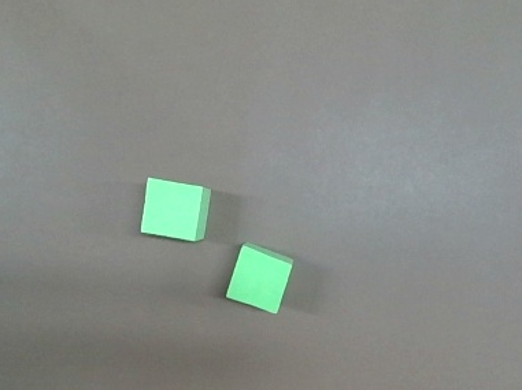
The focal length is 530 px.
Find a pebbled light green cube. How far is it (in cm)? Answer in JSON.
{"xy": [176, 205], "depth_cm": 57.5}
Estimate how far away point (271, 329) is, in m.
0.649
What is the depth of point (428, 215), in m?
0.632
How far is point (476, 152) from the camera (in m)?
0.624
